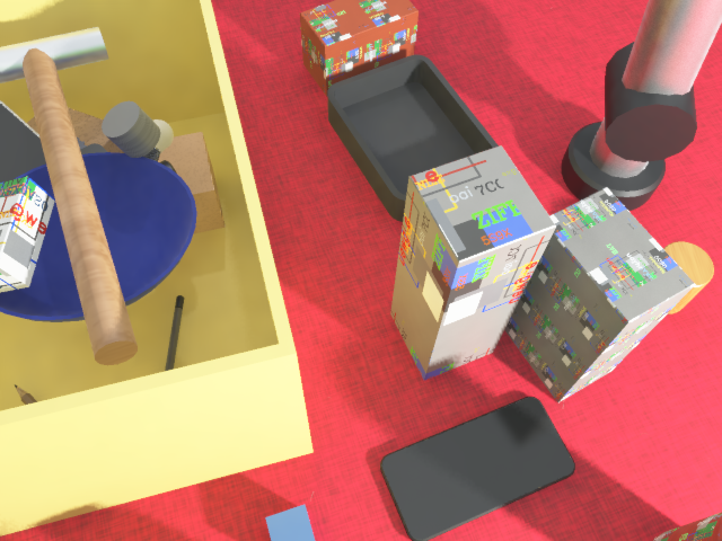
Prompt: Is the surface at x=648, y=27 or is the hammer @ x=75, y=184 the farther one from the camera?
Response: surface at x=648, y=27

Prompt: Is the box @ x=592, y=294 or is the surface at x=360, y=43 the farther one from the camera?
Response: surface at x=360, y=43

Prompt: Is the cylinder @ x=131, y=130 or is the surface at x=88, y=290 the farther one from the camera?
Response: cylinder @ x=131, y=130

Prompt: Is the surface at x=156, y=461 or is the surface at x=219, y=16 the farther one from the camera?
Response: surface at x=219, y=16

